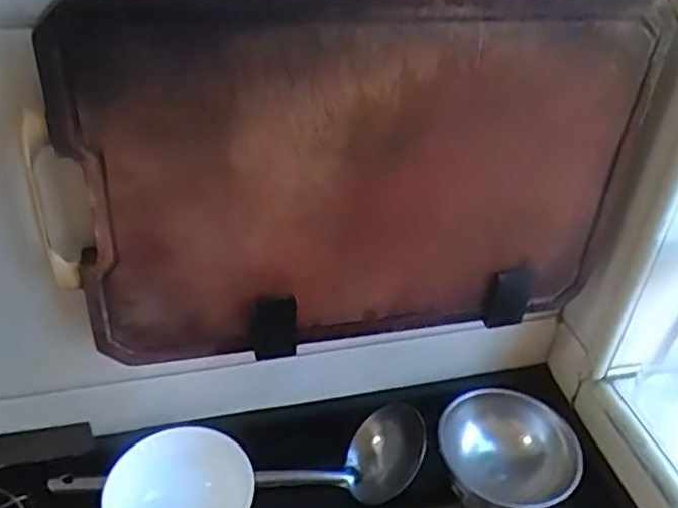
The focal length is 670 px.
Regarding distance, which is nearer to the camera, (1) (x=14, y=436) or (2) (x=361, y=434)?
(1) (x=14, y=436)

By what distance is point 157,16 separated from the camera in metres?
0.350

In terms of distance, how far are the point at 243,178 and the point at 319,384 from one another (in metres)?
0.264

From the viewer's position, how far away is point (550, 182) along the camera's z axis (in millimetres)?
495

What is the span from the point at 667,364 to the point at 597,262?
0.401 feet

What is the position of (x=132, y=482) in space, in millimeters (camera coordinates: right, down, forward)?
(-168, 187, 555)

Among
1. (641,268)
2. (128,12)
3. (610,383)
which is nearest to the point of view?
(128,12)

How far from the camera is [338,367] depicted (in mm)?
622

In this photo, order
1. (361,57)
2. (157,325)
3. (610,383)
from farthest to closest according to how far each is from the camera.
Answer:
(610,383) > (157,325) > (361,57)

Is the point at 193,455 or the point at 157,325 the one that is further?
the point at 193,455

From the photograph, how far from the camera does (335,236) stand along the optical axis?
0.475 m

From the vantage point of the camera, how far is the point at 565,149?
483mm

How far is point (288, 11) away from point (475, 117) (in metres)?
0.152

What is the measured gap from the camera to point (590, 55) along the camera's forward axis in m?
0.443

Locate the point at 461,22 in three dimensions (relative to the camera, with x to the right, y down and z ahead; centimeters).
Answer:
(7.5, -14.2, 40.7)

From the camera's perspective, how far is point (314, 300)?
50.1cm

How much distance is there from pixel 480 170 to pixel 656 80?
139 mm

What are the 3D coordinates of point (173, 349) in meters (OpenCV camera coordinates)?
(-0.124, 0.071, 0.504)

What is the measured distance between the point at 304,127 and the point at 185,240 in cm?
11.0

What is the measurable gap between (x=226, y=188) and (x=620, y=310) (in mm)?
355

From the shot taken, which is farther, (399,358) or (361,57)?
(399,358)

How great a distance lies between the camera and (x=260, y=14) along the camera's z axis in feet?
1.187

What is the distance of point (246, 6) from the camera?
1.176ft
